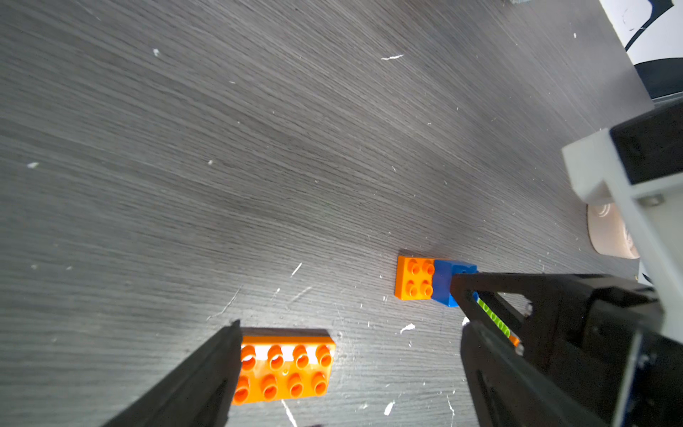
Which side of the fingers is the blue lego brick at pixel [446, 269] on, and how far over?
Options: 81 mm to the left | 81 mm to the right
81 mm to the right
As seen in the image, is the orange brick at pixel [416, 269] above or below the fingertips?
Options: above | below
above
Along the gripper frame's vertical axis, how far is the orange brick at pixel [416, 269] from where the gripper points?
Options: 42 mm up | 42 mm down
42 mm down
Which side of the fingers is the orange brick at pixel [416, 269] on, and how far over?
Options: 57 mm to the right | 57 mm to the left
57 mm to the right
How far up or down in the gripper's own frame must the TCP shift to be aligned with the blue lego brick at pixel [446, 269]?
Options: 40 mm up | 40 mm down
40 mm down
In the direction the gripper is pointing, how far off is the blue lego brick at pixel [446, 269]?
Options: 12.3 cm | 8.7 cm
8.7 cm
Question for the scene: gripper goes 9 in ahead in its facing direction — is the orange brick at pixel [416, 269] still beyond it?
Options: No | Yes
No
